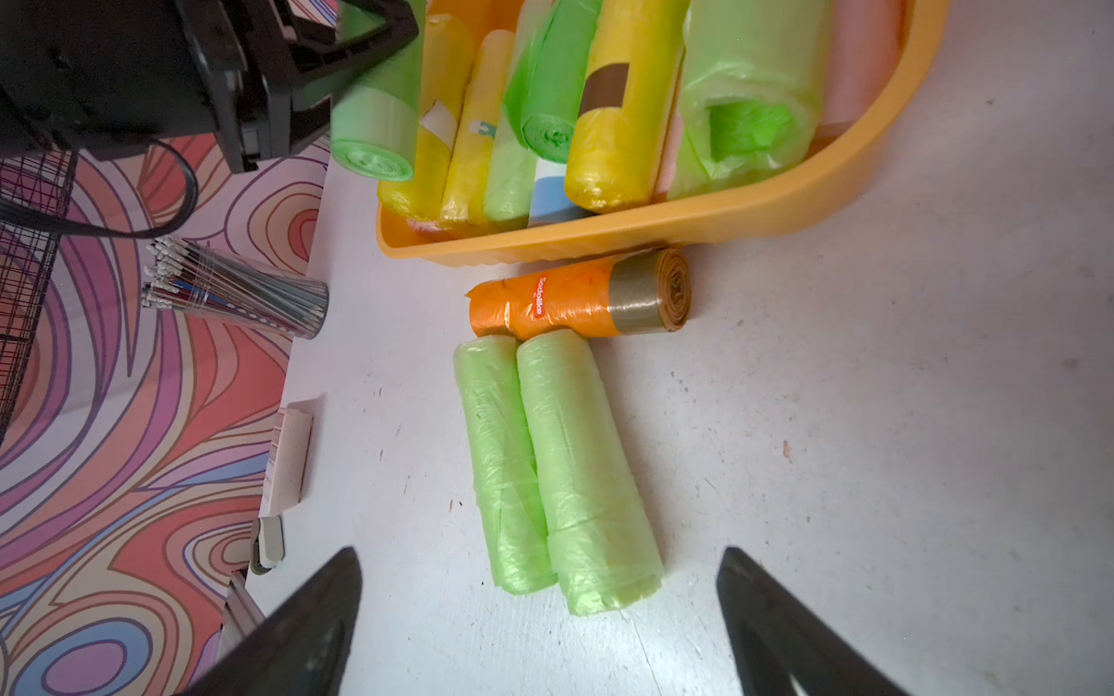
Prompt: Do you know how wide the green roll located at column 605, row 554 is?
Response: 49 mm

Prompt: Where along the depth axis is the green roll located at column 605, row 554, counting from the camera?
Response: 188 mm

